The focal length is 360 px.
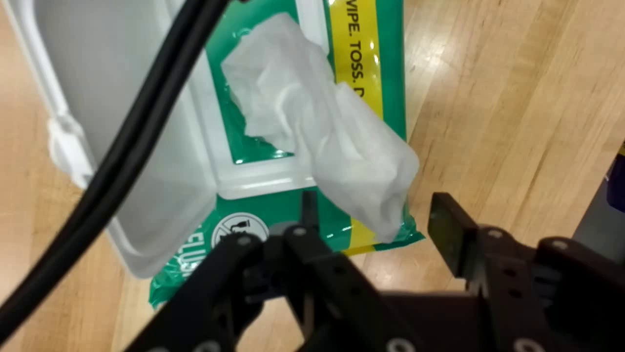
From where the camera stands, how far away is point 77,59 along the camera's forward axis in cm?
10.6

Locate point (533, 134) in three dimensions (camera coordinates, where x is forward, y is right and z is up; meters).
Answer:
(0.259, 0.160, 0.030)

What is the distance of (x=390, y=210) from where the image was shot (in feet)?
0.491

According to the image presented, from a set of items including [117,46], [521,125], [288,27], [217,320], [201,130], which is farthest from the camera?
[521,125]

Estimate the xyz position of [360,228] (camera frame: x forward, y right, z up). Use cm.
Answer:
(20.0, 2.6, -2.9)

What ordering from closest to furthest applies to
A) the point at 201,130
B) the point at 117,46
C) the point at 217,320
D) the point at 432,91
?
the point at 217,320 → the point at 117,46 → the point at 201,130 → the point at 432,91

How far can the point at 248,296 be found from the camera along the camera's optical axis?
0.370ft

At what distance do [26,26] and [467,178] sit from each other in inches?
9.99

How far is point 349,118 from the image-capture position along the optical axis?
14.3 cm

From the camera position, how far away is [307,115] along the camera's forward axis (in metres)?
0.138

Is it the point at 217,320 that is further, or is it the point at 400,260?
the point at 400,260

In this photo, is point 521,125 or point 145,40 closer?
point 145,40

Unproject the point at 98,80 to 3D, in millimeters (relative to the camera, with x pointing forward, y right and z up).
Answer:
(115, -69, 30)

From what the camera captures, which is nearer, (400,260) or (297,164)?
(297,164)

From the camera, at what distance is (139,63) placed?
0.136m

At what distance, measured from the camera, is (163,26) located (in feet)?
0.482

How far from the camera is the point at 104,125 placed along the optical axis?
0.380 feet

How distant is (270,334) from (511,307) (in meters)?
0.223

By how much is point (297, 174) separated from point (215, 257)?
81 millimetres

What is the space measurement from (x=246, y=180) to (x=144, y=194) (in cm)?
5.4

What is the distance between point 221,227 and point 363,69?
0.106 m

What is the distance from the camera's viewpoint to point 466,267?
13.7 cm

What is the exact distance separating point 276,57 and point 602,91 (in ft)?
0.833
